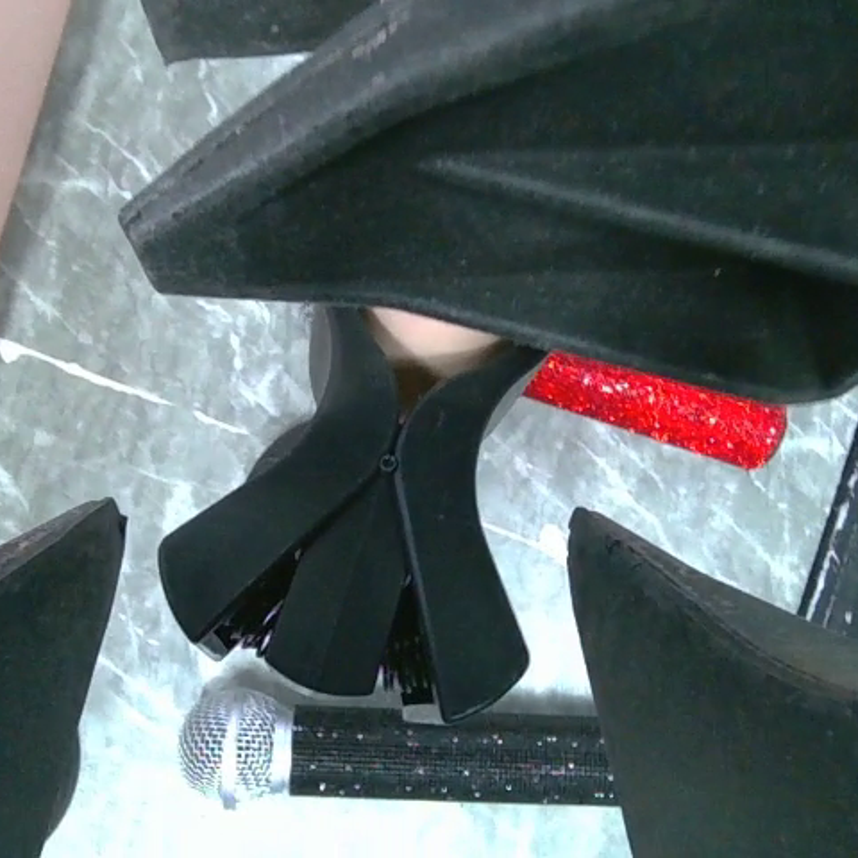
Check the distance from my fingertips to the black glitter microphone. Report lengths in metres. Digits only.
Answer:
0.218
